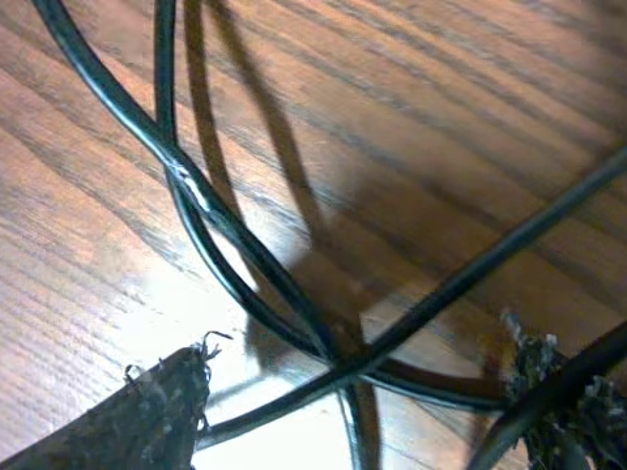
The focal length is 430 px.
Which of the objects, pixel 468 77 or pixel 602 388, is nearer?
pixel 602 388

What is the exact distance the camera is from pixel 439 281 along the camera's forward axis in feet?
0.331

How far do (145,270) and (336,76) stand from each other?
72mm

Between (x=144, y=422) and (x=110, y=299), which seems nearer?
(x=144, y=422)

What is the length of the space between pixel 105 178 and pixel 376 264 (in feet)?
0.250

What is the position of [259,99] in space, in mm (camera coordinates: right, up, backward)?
(-13, 33, -106)

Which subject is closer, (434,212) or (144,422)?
(144,422)

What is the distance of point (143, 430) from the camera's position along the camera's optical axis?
0.249 feet

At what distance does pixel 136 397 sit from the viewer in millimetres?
75

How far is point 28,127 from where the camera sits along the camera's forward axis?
122mm

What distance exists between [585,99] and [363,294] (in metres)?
0.068

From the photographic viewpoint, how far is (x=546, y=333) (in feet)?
0.316

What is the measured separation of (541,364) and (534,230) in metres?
0.030

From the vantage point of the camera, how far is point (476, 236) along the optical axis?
9.8 centimetres

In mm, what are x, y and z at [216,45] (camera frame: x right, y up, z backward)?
(-24, 47, -107)

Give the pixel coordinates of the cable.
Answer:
(129,111)

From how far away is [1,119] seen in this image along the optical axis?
0.123 meters

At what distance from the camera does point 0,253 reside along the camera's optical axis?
12.9 cm
